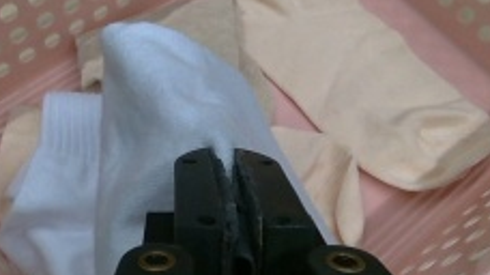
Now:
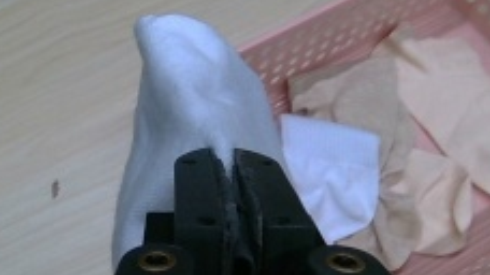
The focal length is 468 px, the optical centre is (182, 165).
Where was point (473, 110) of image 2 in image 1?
[353, 61]
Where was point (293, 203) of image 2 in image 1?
on the gripper
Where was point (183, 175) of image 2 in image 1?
on the gripper
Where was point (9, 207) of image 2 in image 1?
out of view
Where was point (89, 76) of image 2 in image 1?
out of view
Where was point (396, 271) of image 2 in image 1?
out of view
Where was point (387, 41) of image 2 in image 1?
out of view
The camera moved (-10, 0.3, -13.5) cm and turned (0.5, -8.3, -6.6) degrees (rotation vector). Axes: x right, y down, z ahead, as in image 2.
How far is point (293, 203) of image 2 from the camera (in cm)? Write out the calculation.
Same point in image 1: it moves with the camera, so can't triangulate
Depth ~ 8.8 cm
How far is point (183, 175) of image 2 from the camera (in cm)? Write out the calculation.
Same point in image 1: it moves with the camera, so can't triangulate
Depth ~ 9.8 cm
